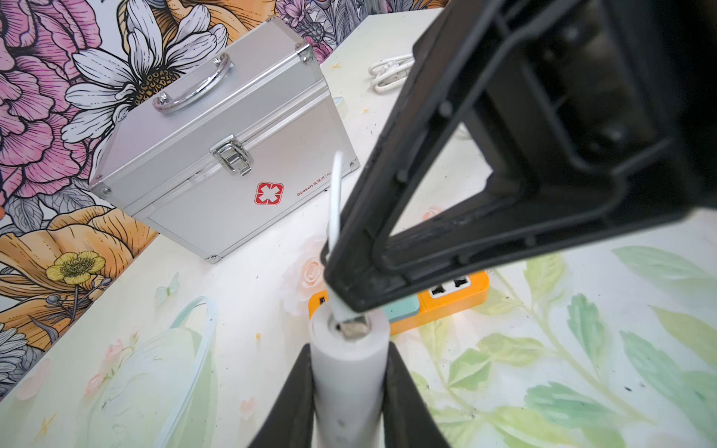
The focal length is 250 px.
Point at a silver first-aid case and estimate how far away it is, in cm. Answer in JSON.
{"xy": [217, 156], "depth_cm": 26.6}
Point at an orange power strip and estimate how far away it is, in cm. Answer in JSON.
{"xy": [459, 294], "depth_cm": 20.7}
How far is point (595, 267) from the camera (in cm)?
20.8
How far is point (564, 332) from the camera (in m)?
0.193
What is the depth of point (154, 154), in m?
0.245
